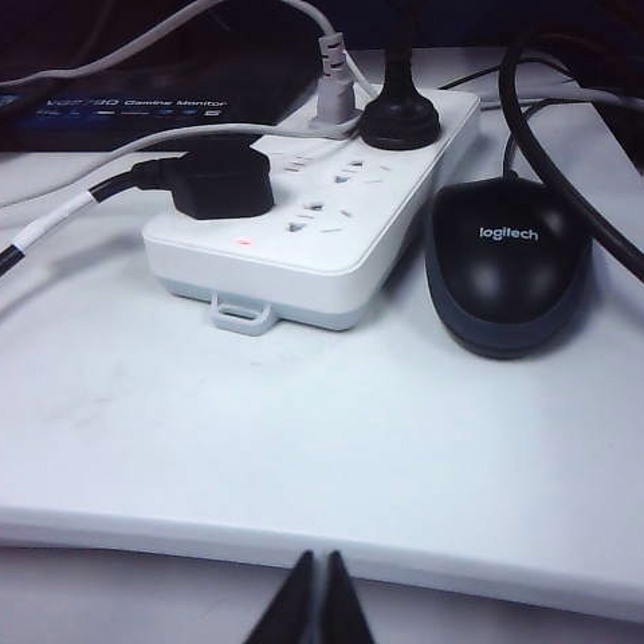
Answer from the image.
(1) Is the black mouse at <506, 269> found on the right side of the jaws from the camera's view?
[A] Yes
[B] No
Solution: A
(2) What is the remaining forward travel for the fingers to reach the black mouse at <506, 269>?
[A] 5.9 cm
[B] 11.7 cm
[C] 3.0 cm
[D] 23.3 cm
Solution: B
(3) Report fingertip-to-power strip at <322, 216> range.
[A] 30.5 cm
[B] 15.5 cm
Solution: B
